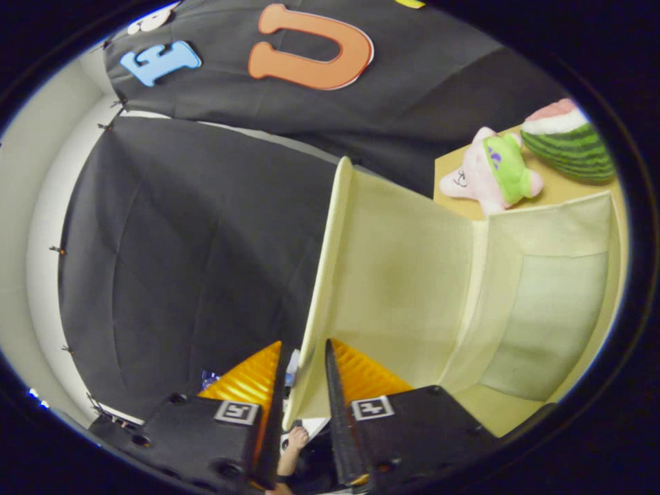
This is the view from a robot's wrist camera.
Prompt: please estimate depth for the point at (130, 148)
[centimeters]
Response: 56 cm

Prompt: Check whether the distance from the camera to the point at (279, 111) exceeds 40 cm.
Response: yep

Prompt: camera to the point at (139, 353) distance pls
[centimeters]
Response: 55 cm

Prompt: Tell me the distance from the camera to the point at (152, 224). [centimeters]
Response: 65 cm

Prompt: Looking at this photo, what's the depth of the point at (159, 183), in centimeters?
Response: 64 cm

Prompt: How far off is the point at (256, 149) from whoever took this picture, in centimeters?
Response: 70 cm

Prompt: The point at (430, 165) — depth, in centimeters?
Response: 68 cm

